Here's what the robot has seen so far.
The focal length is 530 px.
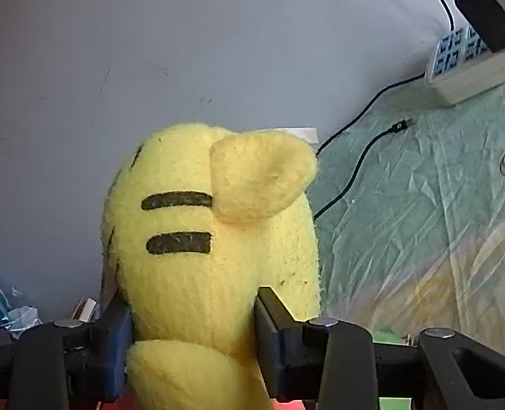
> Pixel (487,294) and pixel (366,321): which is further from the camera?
pixel (366,321)
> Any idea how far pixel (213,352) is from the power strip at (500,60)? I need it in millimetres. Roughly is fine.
roughly 435 millimeters
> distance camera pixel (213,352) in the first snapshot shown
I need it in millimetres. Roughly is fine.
roughly 118 millimeters
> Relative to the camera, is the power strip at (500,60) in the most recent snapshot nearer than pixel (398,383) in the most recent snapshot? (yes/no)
no
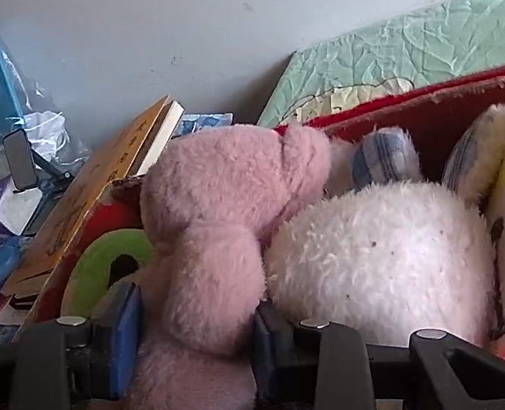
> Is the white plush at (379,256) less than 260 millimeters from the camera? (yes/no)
yes
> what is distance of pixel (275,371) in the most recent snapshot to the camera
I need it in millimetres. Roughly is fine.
roughly 95 millimeters
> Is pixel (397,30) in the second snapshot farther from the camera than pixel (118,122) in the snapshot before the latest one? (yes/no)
no
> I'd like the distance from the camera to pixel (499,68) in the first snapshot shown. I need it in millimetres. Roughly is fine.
roughly 449 millimeters
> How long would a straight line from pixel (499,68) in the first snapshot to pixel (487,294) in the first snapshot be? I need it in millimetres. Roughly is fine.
roughly 230 millimeters
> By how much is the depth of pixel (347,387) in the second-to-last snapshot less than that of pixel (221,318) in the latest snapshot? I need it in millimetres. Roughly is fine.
39 millimeters
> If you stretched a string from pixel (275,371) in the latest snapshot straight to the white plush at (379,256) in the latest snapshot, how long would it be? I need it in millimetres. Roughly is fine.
roughly 47 millimeters
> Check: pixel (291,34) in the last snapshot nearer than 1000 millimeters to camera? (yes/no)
yes
